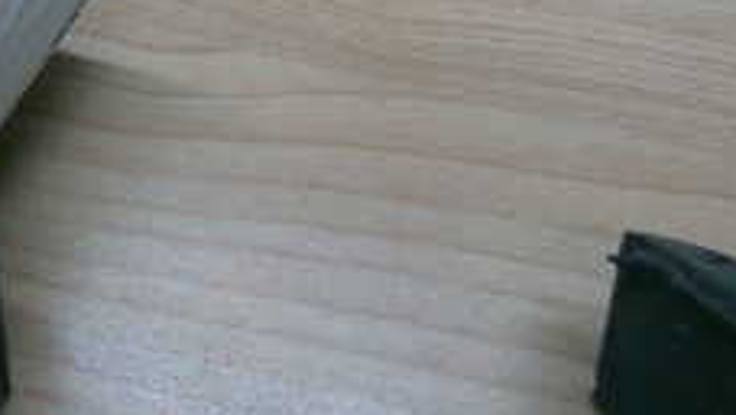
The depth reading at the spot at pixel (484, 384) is 10.4 cm.
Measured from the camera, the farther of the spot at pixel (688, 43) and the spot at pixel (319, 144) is the spot at pixel (688, 43).
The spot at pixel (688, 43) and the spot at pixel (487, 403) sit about 8.1 cm from each other.
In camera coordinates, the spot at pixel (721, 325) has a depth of 7.5 cm.
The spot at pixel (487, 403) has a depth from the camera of 10.3 cm.
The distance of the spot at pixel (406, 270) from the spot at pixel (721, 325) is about 4.6 cm.
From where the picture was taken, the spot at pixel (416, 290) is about 11.0 cm away.
